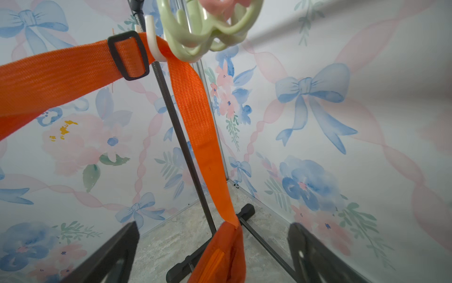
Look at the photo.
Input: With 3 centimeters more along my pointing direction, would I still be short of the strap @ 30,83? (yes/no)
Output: Yes
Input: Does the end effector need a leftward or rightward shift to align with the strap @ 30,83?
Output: Left
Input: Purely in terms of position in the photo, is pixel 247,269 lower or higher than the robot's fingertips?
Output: Lower
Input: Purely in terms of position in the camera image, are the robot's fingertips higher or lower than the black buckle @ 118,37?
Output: Lower
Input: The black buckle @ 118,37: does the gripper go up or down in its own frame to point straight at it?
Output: Up
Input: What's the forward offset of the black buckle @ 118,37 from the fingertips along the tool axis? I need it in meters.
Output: 0.09 meters
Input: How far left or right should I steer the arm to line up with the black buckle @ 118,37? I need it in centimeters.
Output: Left: 8 centimeters
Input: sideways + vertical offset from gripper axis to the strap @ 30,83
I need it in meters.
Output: Left: 0.14 meters, then up: 0.07 meters
